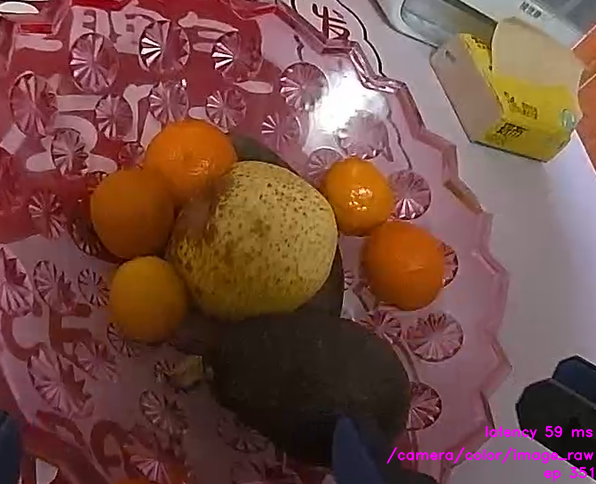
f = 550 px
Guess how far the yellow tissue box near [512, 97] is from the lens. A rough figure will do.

45 centimeters

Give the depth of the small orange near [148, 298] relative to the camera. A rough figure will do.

21 centimeters

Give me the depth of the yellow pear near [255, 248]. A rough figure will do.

20 centimeters

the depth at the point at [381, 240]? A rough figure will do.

26 centimeters

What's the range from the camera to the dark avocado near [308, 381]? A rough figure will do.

19 centimeters

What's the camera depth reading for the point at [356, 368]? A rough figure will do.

19 centimeters

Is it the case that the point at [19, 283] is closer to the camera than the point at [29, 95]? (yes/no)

Yes

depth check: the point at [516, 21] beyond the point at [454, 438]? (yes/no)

Yes

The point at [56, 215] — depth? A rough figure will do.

22 centimeters

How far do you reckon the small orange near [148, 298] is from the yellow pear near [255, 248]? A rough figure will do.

5 centimeters

